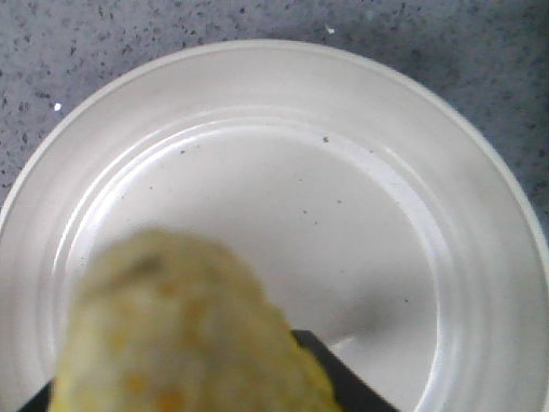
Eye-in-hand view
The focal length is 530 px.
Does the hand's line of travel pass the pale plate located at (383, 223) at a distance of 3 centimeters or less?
No

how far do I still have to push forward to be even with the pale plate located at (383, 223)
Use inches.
About 3 inches, forward only.

